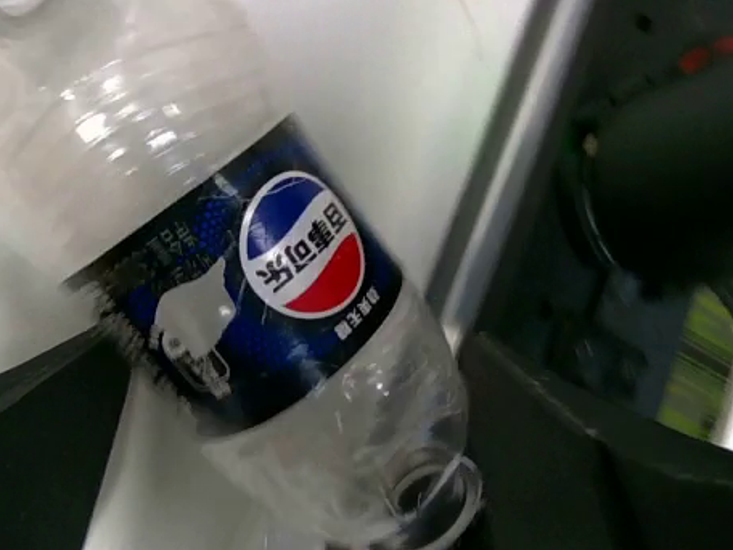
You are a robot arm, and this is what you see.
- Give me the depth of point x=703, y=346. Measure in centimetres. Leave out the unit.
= 23.2
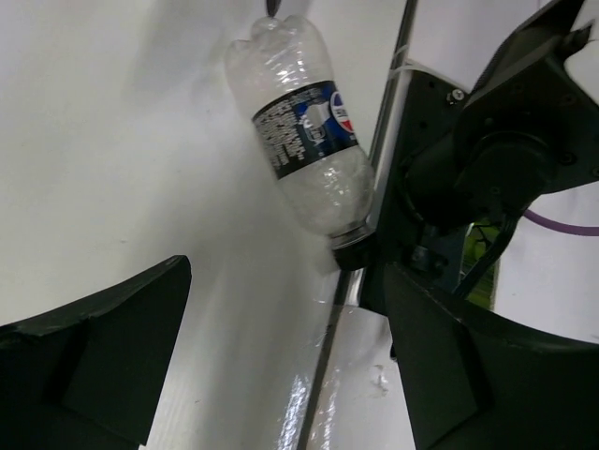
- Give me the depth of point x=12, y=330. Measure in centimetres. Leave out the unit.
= 7.5
